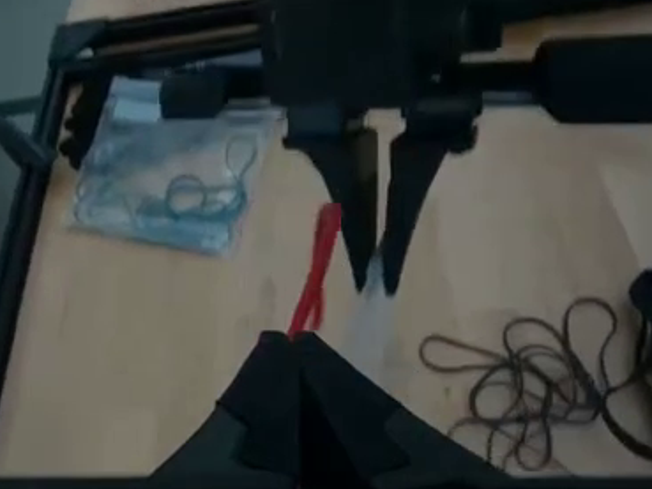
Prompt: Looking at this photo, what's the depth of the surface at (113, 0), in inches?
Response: 25.6

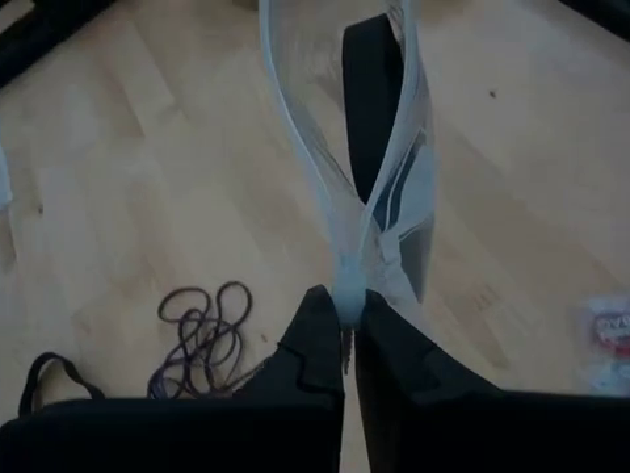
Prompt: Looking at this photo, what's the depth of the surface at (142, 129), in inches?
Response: 16.6

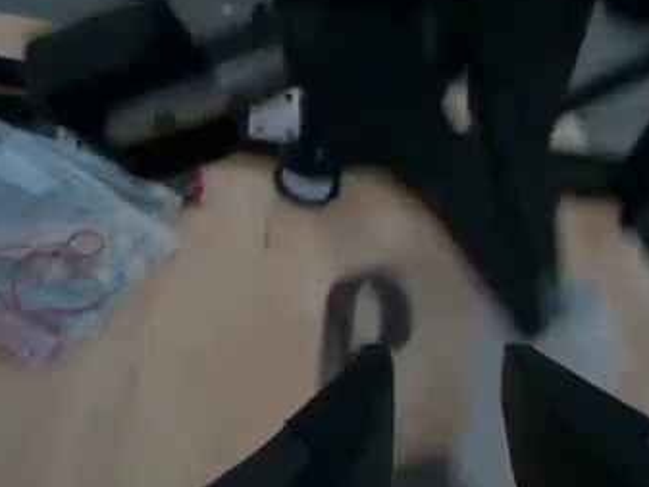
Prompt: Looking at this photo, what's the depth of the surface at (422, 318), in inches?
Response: 21.0

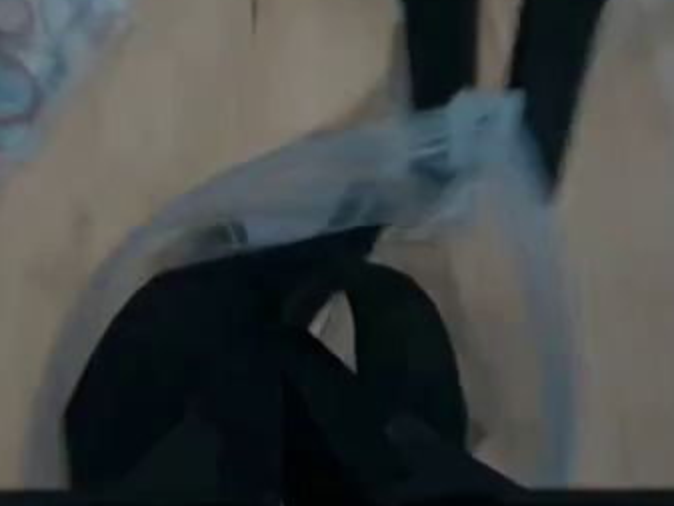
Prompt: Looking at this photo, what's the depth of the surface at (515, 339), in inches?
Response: 15.1

